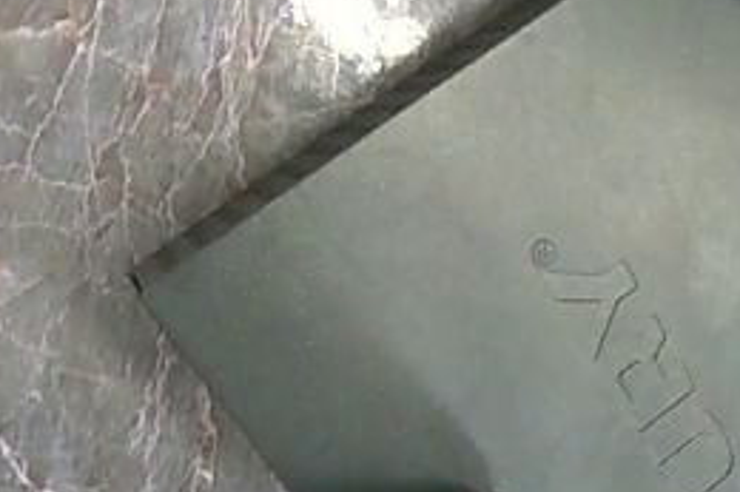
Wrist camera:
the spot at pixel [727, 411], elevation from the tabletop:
0.026 m.
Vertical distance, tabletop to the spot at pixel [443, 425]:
0.025 m.
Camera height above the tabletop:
0.163 m.
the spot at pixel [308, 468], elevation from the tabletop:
0.024 m.
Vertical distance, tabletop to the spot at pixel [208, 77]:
0.000 m.
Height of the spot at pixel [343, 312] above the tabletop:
0.024 m.
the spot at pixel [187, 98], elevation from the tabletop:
0.000 m.
